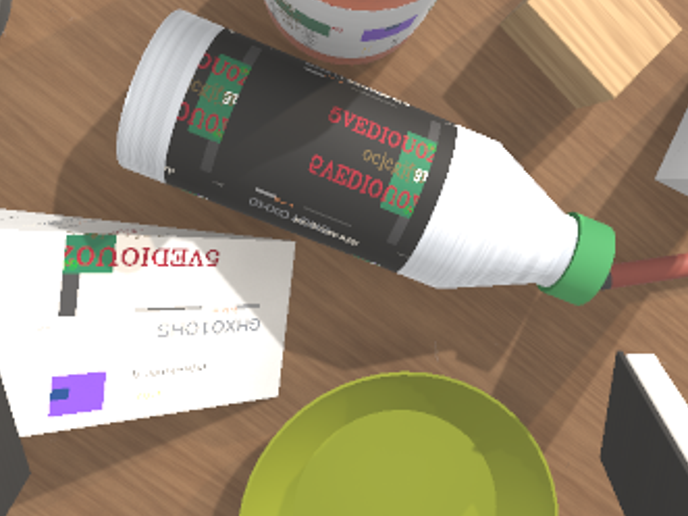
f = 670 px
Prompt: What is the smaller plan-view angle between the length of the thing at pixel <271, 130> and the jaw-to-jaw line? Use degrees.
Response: 23

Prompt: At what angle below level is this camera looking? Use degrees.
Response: 83

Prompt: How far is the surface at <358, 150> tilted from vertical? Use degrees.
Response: 80

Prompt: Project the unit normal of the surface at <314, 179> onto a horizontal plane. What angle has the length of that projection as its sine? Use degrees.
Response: 18

